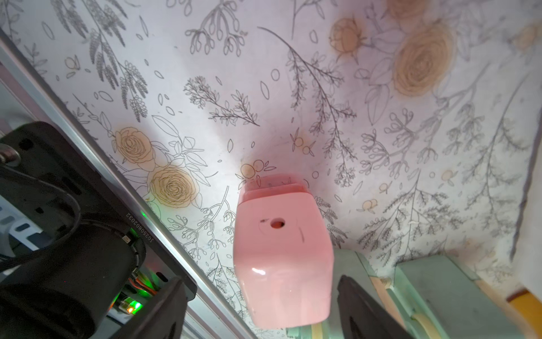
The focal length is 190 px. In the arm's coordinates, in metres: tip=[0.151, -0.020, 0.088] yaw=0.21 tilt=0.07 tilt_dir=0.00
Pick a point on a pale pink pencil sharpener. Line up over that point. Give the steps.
Pale pink pencil sharpener: pixel (281, 249)
Where the gripper would land: (263, 278)
Offset right in the picture ≈ 0.010 m
Offset up in the picture ≈ 0.012 m
Picture right, in the arm's axes = (cos(yaw), sin(yaw)) = (cos(0.21), sin(0.21)) = (0.978, 0.208)
Picture up, in the arm's axes = (-sin(yaw), cos(yaw)) = (-0.208, 0.978)
Move = offset right × picture right + offset up × picture up = 0.010 × (0.978, 0.208) + 0.012 × (-0.208, 0.978) = (0.007, 0.014) m
Goal = tip + move = (0.151, -0.020) + (0.007, 0.014) = (0.158, -0.006) m
Distance to move = √(0.007² + 0.014²) = 0.016 m
Already lined up (within 0.02 m)? 0.016 < 0.02, so yes
